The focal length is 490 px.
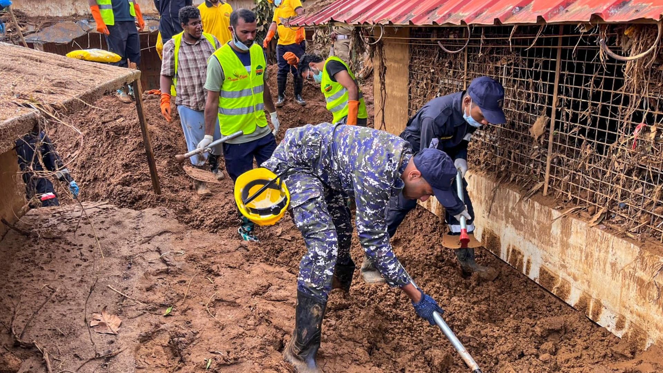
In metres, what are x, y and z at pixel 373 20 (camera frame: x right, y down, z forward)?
(0.38, -1.52, 4.51)

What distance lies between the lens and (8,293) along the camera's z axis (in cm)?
341

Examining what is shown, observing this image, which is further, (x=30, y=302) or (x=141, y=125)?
(x=141, y=125)

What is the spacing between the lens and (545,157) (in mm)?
3941

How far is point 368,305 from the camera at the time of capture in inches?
151

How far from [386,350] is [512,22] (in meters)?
2.28

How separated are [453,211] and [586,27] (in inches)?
52.7

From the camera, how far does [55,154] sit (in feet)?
17.3

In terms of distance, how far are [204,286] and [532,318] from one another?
2.55 metres

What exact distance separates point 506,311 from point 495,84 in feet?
5.80

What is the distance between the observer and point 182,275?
4.04m

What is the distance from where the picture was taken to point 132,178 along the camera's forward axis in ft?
21.6

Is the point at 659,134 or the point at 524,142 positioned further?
the point at 524,142

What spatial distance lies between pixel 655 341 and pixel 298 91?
7231 millimetres

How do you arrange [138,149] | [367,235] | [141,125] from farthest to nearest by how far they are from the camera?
1. [138,149]
2. [141,125]
3. [367,235]

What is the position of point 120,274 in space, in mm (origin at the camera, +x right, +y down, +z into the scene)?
(-1673, 696, 3893)

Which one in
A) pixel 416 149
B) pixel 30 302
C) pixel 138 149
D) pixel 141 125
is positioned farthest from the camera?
pixel 138 149

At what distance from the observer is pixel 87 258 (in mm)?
4062

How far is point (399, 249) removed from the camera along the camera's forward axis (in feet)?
16.1

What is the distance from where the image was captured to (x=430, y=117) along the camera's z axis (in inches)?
150

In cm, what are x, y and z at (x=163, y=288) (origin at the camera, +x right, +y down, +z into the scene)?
(-129, 78, 378)

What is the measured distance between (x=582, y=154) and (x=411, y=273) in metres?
1.72
